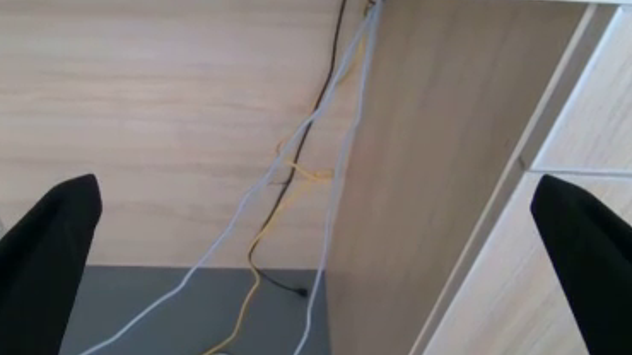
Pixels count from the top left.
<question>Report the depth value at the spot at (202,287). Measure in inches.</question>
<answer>I'd estimate 47.7 in.</answer>
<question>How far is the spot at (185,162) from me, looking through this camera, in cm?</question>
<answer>It's about 103.3 cm away.</answer>
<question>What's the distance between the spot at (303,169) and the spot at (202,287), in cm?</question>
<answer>Roughly 37.3 cm.</answer>
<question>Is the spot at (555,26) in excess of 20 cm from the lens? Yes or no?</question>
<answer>Yes.</answer>
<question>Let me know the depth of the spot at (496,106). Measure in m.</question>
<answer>0.460 m.</answer>
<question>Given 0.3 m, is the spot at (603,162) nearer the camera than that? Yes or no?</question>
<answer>No.</answer>
